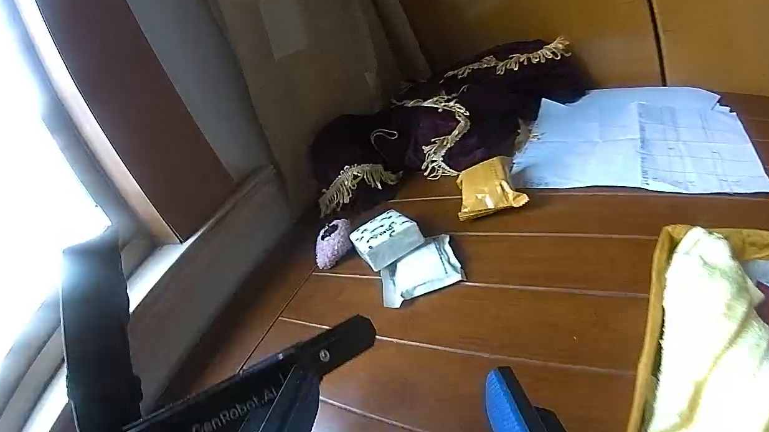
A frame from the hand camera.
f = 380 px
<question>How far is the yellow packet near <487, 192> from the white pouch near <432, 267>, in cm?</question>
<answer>9.8 centimeters</answer>
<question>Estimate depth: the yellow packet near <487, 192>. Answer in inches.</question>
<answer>13.9 inches</answer>
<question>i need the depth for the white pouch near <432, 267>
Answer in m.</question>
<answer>0.321 meters</answer>
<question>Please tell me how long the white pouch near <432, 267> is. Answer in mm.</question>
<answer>67 millimeters</answer>
